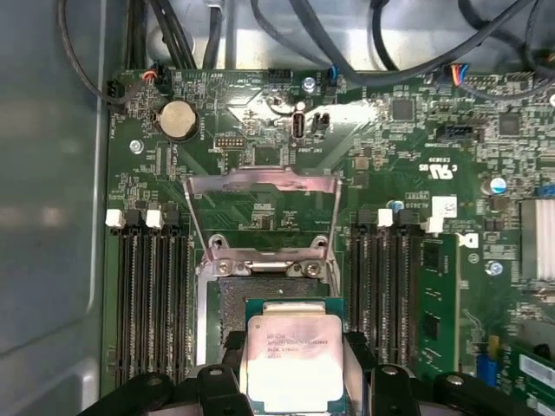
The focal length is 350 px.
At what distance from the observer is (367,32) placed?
20.3 centimetres

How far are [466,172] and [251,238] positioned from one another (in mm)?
122

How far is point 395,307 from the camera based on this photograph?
0.180 m

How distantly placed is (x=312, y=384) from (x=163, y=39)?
20.6 cm

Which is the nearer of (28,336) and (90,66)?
(28,336)

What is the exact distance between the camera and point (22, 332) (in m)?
0.133

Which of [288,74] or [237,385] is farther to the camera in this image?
[288,74]

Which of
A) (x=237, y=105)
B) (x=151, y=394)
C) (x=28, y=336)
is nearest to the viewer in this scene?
(x=151, y=394)

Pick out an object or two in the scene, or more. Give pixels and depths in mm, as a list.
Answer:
- cpu cover (260, 179): 186 mm
- green motherboard (391, 157): 187 mm

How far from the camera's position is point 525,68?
19.4 centimetres

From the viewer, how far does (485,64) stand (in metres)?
0.199

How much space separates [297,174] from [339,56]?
0.061 meters

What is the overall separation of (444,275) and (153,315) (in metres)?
0.148

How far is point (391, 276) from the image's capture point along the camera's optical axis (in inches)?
7.10

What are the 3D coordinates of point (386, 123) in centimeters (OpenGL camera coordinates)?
(6.1, 4.8, -18.7)

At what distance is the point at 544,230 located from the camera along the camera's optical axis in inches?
6.91

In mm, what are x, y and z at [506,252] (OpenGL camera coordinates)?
(124, -22, -183)

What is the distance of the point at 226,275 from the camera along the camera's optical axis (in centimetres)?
18.0
